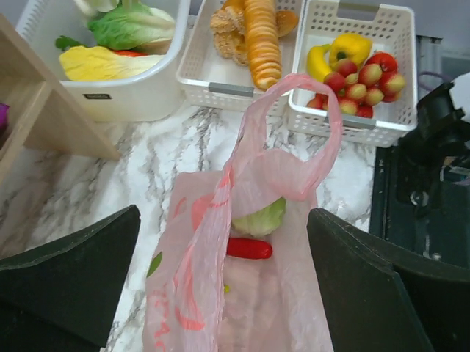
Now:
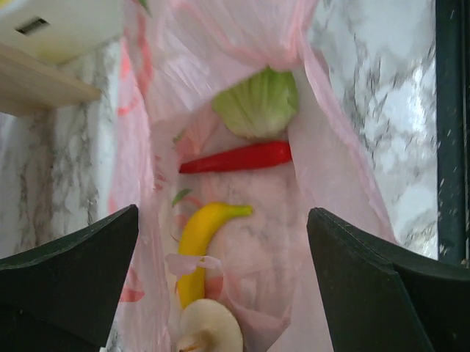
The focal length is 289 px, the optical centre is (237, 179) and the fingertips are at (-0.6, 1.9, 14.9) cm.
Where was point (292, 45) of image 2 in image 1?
[304, 192]
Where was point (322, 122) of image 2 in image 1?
[300, 236]
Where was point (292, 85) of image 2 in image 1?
[284, 208]
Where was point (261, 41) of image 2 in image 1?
[287, 184]
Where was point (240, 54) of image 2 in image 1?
[273, 186]
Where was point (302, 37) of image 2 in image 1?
[311, 191]
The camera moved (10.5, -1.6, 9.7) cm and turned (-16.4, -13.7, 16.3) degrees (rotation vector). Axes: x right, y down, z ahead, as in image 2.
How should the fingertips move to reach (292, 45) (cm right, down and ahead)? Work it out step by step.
Same point in image 1: (304, 192)
Lens distortion: small
Corrected for the turn = (304, 192) rotated by (16.4, 13.7, -16.3) degrees = (375, 73)
Shift in x = 375 - 292 = 83 px
Pixels from centre = 375 - 237 = 138 px
Depth = (focal length * move right - pixels from centre * move ahead) / shift = (289 * 10.5 - 138 * 9.7) / 83 = (3034.5 - 1338.6) / 83 = 1695.9 / 83 = 20.4 cm
Right of the camera = (x - centre x) * depth / focal length = (292 - 237) * 20.4 / 289 = 3.9 cm
Down from the camera = (y - centre y) * depth / focal length = (45 - 179) * 20.4 / 289 = -9.5 cm
Offset = (right, down, depth) - fingertips = (3.9, -9.5, 20.4) - (-0.6, 1.9, 14.9) = (4.5, -11.4, 5.5) cm
Would closing now pinch that exact spot? no
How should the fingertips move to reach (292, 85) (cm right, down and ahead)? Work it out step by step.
Same point in image 1: (284, 208)
Lens distortion: small
Corrected for the turn = (284, 208) rotated by (16.4, 13.7, -16.3) degrees = (355, 98)
Shift in x = 355 - 292 = 63 px
Pixels from centre = 355 - 237 = 118 px
Depth = (focal length * move right - pixels from centre * move ahead) / shift = (289 * 10.5 - 118 * 9.7) / 63 = (3034.5 - 1144.6) / 63 = 1889.9 / 63 = 30.0 cm
Right of the camera = (x - centre x) * depth / focal length = (292 - 237) * 30.0 / 289 = 5.7 cm
Down from the camera = (y - centre y) * depth / focal length = (85 - 179) * 30.0 / 289 = -9.8 cm
Offset = (right, down, depth) - fingertips = (5.7, -9.8, 30.0) - (-0.6, 1.9, 14.9) = (6.3, -11.7, 15.1) cm
Would closing now pinch that exact spot? no
